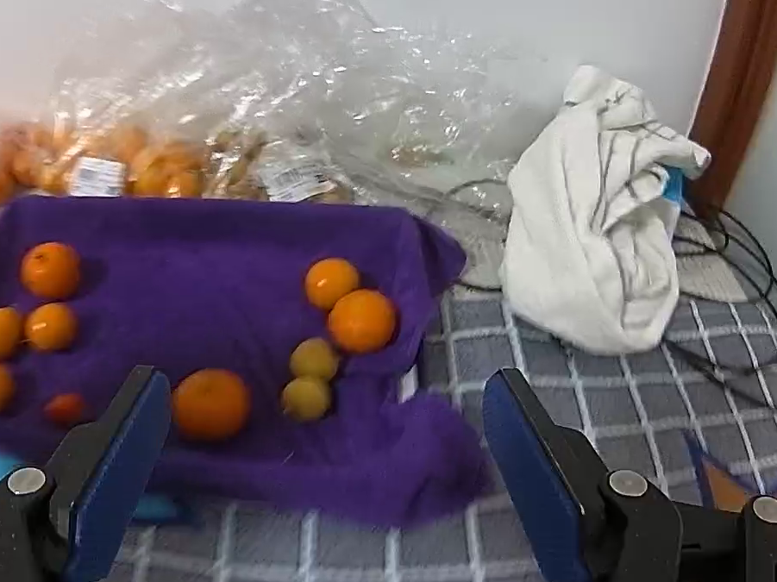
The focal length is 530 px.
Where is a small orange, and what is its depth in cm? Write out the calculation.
Pixel: (361, 321)
Opposite edges: (329, 332), (396, 310)
Apparent span = sqrt((396 - 329)**2 + (332 - 310)**2) = 71 px
Real span ~ 4.2 cm
Depth = focal length * real span / apparent span = 530 * 4.2 / 71 = 31.4 cm
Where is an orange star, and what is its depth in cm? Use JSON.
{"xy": [721, 488], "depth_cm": 23.5}
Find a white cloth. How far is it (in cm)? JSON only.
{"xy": [586, 251], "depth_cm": 30.6}
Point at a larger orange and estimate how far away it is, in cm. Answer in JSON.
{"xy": [50, 270], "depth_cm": 34.0}
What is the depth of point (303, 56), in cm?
44.0
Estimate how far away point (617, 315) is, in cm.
29.6
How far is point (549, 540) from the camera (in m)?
0.07
